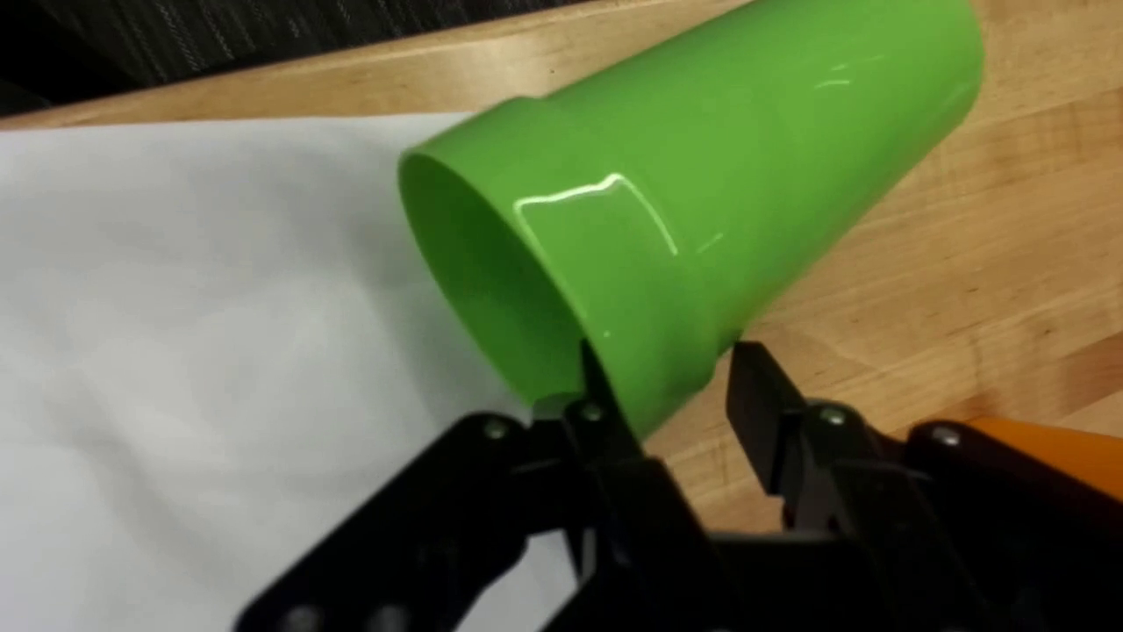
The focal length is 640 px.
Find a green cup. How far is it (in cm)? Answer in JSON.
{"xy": [629, 203], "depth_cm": 13.0}
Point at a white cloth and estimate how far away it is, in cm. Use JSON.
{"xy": [239, 358], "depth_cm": 18.9}
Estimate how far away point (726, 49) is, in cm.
15.5
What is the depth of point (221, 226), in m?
0.184
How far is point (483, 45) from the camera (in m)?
0.206
